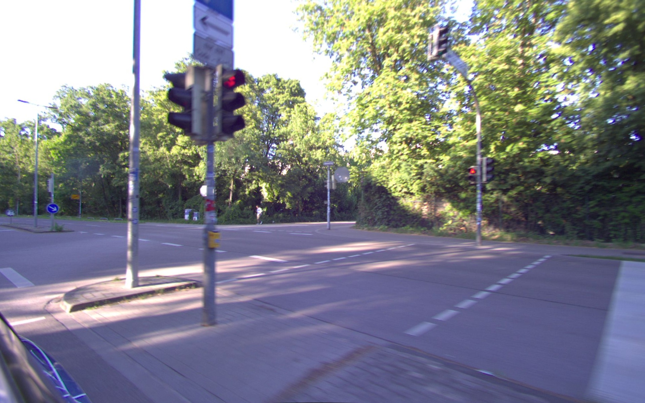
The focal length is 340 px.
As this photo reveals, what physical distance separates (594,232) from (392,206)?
8672 mm

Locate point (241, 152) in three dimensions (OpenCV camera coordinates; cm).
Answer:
(-626, -385, 2760)

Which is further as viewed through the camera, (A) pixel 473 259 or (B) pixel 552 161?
(B) pixel 552 161

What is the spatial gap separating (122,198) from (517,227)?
42.8 metres

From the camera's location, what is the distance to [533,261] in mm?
9308

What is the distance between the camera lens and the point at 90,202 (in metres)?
50.8

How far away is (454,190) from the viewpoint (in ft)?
53.9

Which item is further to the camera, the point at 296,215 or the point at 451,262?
the point at 296,215

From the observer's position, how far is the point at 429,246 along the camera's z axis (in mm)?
12666

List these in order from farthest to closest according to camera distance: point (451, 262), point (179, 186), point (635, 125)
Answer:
point (179, 186) → point (635, 125) → point (451, 262)

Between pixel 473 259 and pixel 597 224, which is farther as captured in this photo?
pixel 597 224

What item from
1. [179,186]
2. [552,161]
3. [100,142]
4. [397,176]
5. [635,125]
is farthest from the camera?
[100,142]

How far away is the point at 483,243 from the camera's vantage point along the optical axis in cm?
1404

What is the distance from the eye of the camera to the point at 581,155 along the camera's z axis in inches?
612

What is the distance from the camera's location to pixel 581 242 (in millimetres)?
12209

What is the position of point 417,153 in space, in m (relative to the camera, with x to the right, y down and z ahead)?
(5.02, -2.30, 16.87)

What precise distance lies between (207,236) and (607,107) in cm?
1766

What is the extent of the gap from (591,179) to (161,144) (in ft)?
112

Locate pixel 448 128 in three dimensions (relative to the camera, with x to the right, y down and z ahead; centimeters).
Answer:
(722, -382, 1839)

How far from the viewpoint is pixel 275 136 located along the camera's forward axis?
114 feet

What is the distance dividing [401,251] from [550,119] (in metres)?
8.87

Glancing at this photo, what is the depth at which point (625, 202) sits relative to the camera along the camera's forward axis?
44.5 ft

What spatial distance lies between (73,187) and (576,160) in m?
50.2
